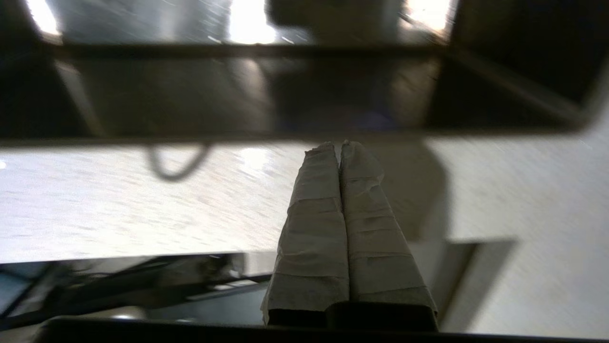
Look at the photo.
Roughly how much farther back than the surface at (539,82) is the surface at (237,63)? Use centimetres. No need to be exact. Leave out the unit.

10

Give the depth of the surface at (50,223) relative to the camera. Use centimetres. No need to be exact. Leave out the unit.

21

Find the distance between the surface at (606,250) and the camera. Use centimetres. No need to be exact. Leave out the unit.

28

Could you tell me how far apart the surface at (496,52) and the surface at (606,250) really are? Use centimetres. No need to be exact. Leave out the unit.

22

